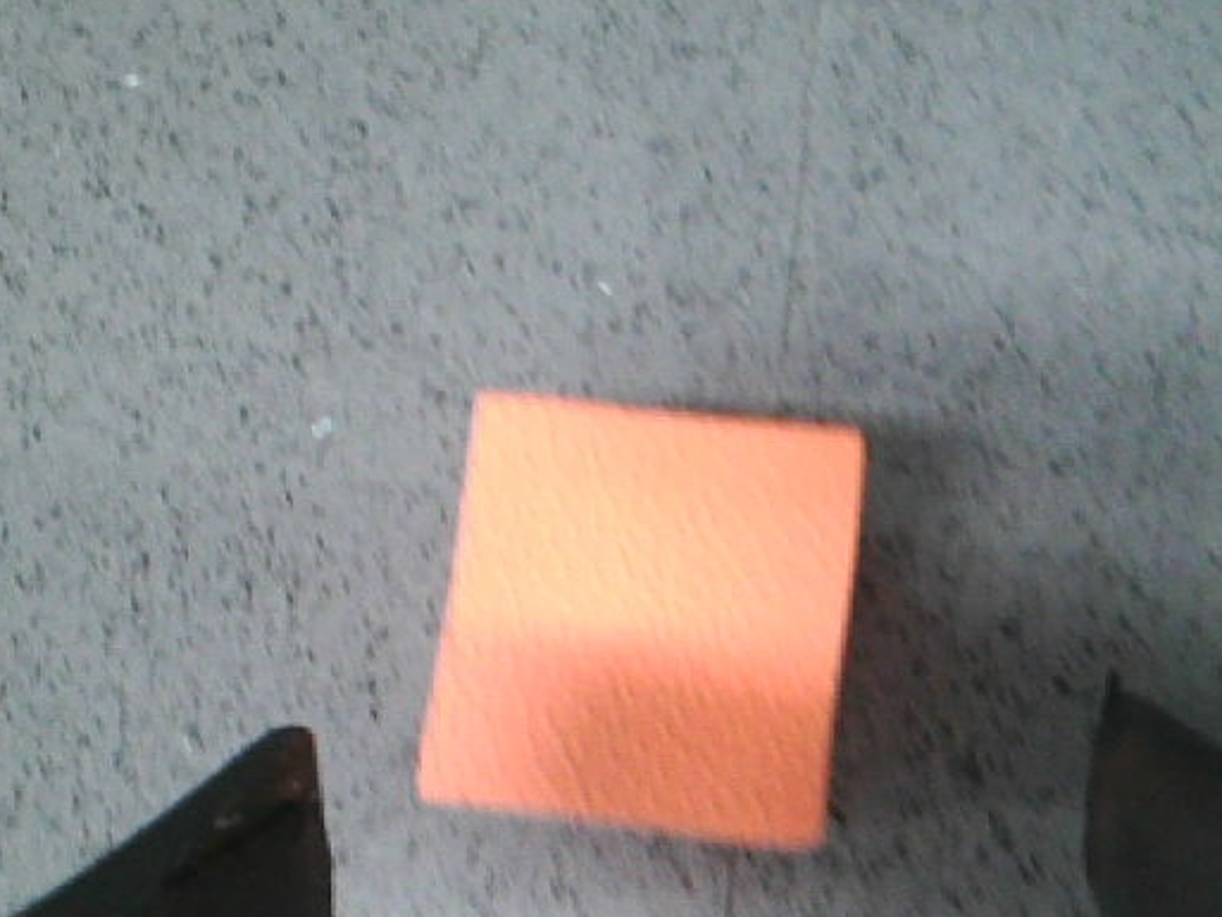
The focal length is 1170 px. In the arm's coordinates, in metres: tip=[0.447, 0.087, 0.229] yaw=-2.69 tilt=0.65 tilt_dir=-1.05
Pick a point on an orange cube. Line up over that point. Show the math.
Orange cube: pixel (637, 672)
Where the gripper would land: (733, 807)
Offset right in the image ≈ -0.014 m
Offset up in the image ≈ 0.019 m
Image right, in the arm's axes = (cos(yaw), sin(yaw)) = (cos(-2.69), sin(-2.69)) = (-0.900, -0.436)
Image up, in the arm's axes = (-sin(yaw), cos(yaw)) = (0.436, -0.900)
Move = offset right × image right + offset up × image up = -0.014 × (-0.900, -0.436) + 0.019 × (0.436, -0.900) = (0.021, -0.011) m
Goal = tip + move = (0.447, 0.087) + (0.021, -0.011) = (0.468, 0.076) m
Length of the move = √(0.021² + (-0.011)²) = 0.024 m
Lined up to begin with (within 0.02 m)? 0.024 ≥ 0.02, so no
